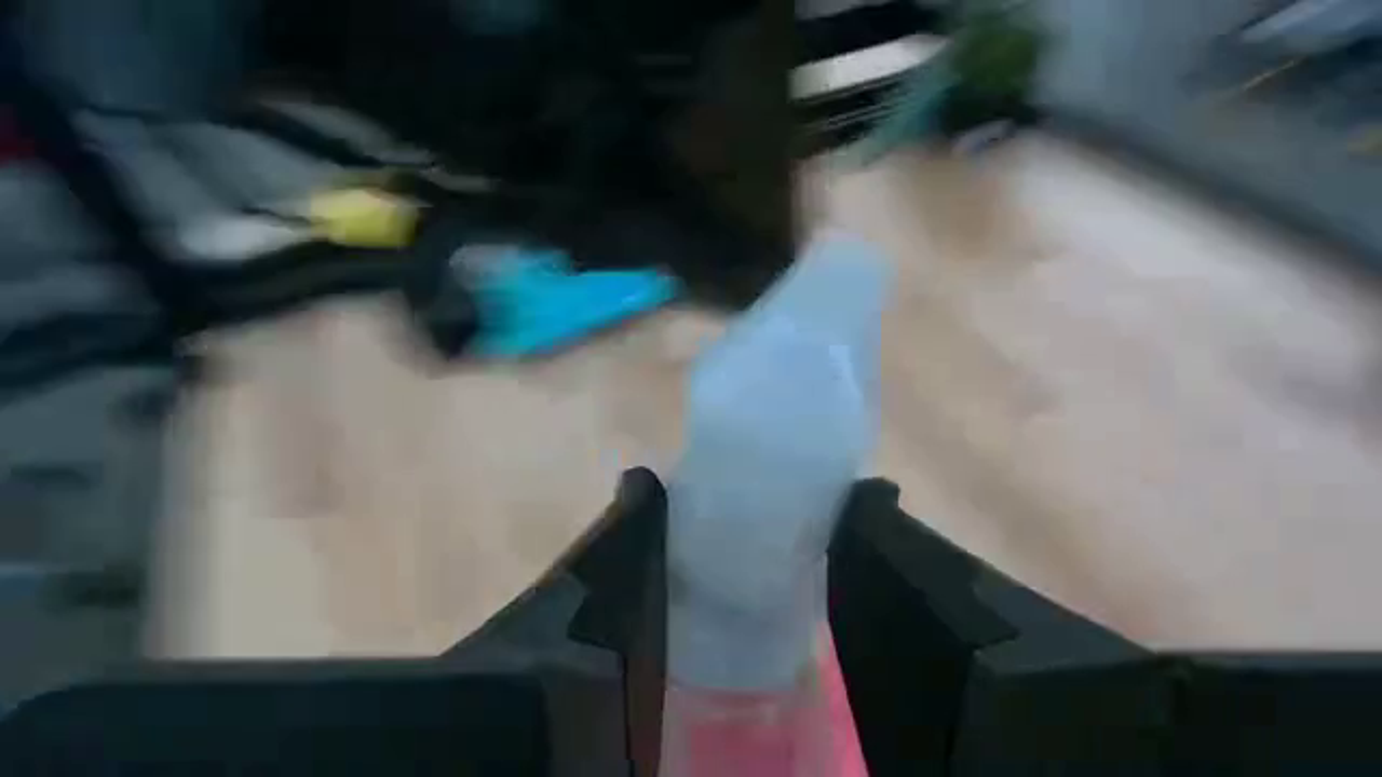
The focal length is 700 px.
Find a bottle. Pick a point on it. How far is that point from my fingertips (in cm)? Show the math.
Where the fingertips would meet: at (754, 510), depth ≈ 10.9 cm
Bottle: at (784, 378), depth ≈ 8.9 cm
Forward = object depth - fingertip depth = 8.9 - 10.9 = -2.0 cm
Right of the fingertips ≈ 0.2 cm
Down from the fingertips ≈ -2.0 cm
Straight-line distance = √(forward² + right² + down²) = √((-2.0)² + 0.2² + (-2.0)²) = 2.8 cm
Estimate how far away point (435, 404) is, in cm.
40.1
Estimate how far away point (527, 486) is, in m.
0.36
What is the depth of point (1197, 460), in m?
0.36
